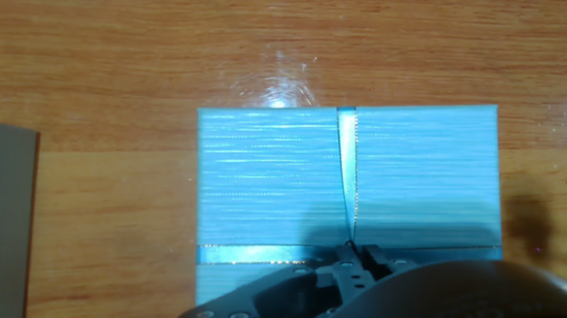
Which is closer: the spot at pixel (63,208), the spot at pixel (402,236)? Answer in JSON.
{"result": "spot at pixel (402,236)"}
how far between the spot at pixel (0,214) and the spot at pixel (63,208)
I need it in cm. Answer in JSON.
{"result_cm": 3.4}
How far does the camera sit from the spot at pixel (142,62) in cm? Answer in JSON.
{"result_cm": 25.9}
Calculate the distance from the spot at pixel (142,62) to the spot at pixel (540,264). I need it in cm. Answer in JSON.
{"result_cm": 25.7}
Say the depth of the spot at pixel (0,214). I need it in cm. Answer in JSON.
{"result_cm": 22.6}
